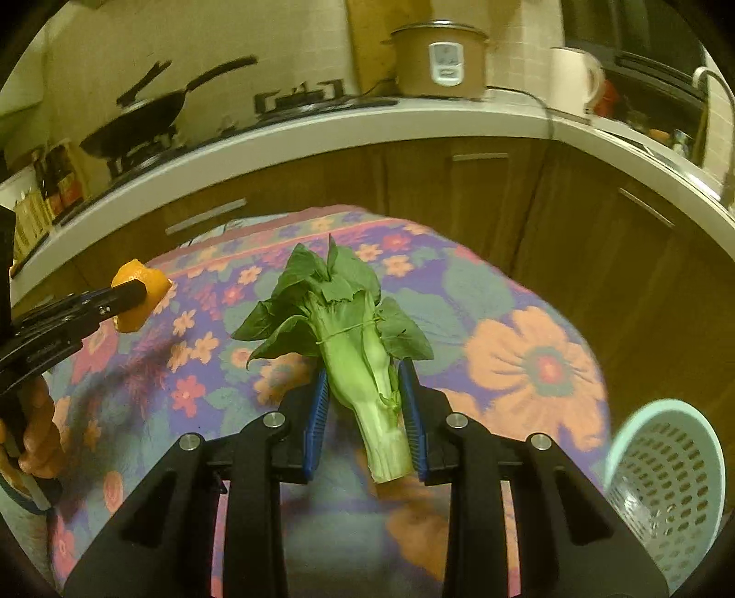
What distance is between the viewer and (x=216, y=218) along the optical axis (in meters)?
0.378

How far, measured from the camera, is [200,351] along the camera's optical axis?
0.667 feet

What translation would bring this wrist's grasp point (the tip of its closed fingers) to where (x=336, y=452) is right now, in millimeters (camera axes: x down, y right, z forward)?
(48, -18, 11)

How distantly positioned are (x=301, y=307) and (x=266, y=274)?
172 millimetres

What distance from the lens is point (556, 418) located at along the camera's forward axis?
13.2 centimetres

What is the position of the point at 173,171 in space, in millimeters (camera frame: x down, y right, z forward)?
(-182, -274, 301)

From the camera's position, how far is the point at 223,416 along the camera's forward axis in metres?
0.161

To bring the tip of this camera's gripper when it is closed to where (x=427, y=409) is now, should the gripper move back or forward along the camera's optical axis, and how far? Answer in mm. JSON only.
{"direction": "back", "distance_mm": 45}

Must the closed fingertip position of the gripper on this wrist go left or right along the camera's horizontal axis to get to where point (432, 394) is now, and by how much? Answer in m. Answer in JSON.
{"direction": "right", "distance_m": 0.022}

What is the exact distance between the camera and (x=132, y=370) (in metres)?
0.193

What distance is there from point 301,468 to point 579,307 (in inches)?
30.79

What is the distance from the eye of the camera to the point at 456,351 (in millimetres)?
179

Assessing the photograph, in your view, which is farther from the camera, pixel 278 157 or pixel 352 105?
pixel 352 105

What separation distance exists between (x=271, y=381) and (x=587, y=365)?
0.228 m

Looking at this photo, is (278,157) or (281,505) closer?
(281,505)

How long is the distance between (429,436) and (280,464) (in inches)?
1.64

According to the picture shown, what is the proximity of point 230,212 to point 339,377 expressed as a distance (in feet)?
1.243

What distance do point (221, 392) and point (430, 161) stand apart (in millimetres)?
465

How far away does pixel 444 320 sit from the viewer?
0.650 ft

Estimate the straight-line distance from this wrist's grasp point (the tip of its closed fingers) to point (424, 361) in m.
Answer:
0.060

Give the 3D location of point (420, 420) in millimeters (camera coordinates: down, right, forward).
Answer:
(37, 16, 79)

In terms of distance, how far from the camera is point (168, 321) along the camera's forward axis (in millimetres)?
235

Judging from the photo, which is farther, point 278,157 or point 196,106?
point 196,106

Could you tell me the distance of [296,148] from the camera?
35.6cm

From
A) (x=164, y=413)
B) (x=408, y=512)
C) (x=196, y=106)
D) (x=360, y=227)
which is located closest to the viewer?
(x=408, y=512)

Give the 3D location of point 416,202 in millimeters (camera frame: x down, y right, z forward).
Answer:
(-180, 92, 496)

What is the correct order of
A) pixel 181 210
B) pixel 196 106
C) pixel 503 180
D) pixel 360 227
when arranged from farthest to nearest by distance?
pixel 196 106, pixel 503 180, pixel 181 210, pixel 360 227
